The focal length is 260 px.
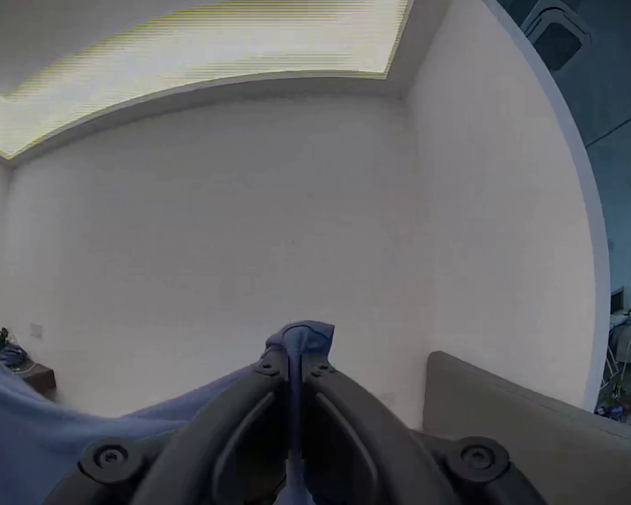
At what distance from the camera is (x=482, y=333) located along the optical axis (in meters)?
0.80

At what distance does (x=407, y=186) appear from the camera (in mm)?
1230

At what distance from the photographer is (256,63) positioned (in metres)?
1.05

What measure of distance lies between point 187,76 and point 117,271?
1122mm

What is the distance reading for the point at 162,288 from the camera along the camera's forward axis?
3.607ft

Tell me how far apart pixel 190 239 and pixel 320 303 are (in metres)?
0.68

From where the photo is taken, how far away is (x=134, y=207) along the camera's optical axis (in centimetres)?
114.1

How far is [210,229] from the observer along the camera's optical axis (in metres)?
1.15

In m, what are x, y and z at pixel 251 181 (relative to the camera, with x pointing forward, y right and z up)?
(1.192, -0.306, 0.348)

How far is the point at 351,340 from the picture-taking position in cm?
112.2

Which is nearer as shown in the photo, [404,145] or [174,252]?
[174,252]

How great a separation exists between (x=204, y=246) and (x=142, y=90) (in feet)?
3.33

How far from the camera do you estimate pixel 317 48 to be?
0.99 meters

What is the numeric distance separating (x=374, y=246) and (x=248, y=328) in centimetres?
69.0

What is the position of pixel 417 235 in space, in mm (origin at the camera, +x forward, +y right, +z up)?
(1200, 502, 82)

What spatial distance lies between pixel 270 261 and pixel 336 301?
34.6 centimetres

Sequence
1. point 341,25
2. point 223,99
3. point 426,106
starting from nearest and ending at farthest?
point 341,25, point 426,106, point 223,99

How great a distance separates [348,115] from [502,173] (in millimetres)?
878

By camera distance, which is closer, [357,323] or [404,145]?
[357,323]

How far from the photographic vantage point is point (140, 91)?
1051 millimetres

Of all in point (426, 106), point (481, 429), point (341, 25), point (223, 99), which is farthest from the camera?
point (223, 99)

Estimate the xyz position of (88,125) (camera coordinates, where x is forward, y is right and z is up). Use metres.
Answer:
(1.087, -1.460, 0.831)

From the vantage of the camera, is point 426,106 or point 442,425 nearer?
point 442,425
